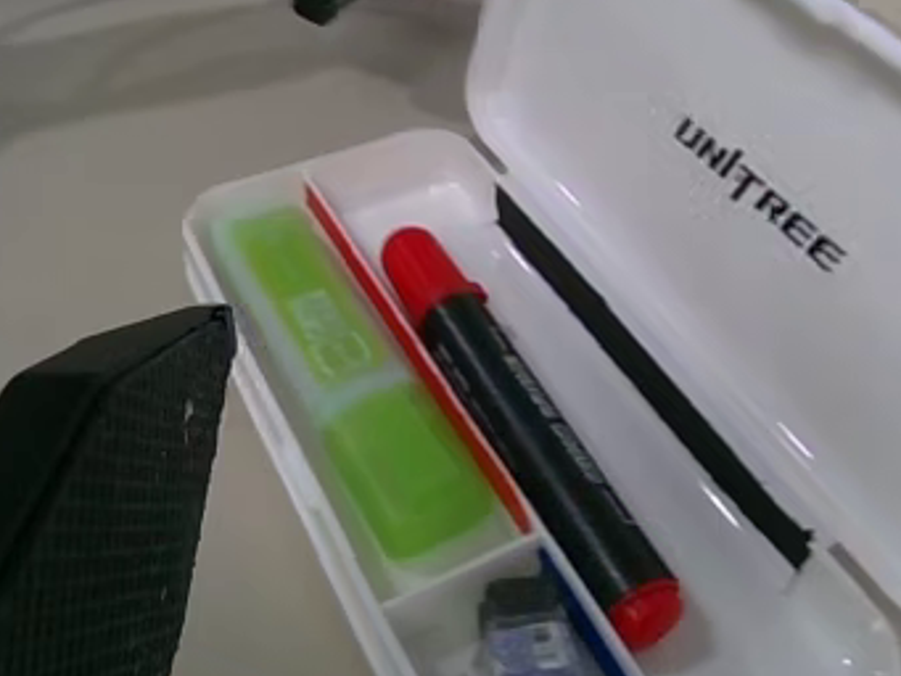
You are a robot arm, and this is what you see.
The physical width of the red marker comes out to 1.7 cm.
